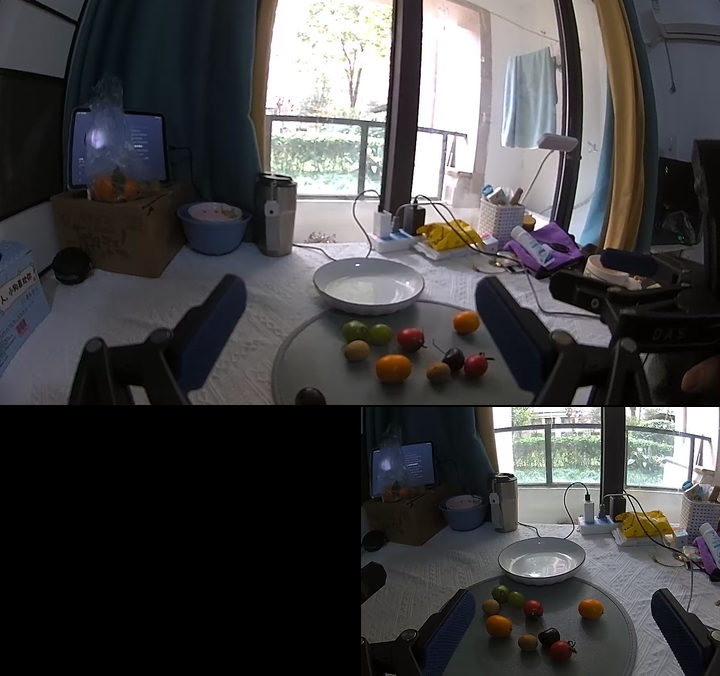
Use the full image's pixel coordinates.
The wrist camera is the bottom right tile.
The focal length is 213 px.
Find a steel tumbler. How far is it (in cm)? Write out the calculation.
Location: (503, 502)
Edges: (503, 472), (503, 533)
Apparent span = 533 - 472 = 61 px
Real span ≈ 17.1 cm
Depth = focal length · real span / apparent span = 213 · 17.1 / 61 = 59.7 cm
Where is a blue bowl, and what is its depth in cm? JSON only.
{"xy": [463, 512], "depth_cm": 55.7}
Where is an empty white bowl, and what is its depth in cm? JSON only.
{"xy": [541, 561], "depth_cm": 45.3}
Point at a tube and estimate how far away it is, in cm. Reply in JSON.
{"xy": [718, 549], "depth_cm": 36.3}
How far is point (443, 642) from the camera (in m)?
0.068
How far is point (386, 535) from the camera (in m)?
0.505
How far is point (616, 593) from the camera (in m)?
0.356
